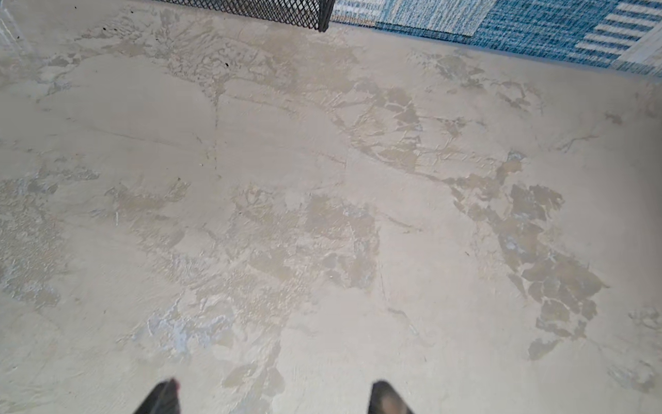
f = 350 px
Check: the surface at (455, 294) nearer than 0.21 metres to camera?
No.

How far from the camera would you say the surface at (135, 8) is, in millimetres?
370 millimetres.

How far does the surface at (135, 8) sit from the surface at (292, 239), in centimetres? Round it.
31 centimetres.

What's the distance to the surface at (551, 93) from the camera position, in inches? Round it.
19 inches.

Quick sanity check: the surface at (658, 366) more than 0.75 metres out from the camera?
No.

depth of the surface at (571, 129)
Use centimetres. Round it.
47 centimetres.

